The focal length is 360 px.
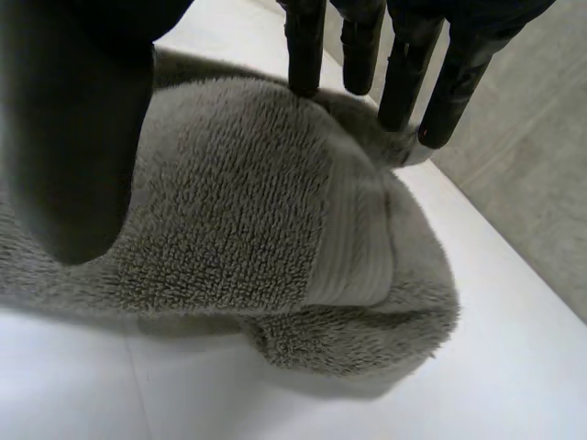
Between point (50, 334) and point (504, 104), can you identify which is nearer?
point (50, 334)

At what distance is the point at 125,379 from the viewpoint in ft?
0.76

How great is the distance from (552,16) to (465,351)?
1.549 feet

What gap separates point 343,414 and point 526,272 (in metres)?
0.37

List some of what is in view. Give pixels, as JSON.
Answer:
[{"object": "towel", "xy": [275, 237]}]

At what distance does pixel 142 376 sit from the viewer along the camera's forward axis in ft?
0.78

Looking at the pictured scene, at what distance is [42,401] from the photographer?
0.692 ft

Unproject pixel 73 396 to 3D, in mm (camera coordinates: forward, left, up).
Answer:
(218, 132, -109)

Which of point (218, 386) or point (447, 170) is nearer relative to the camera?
point (218, 386)

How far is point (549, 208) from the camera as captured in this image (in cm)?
49.8

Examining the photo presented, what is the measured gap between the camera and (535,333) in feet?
1.36

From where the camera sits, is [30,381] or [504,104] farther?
[504,104]

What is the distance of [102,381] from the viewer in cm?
22.7

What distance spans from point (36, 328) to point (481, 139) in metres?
0.60

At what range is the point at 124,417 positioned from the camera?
0.722 ft

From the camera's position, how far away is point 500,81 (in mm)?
543

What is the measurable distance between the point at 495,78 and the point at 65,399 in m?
0.65

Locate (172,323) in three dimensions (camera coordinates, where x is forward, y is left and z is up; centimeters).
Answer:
(26.6, 8.7, -7.8)
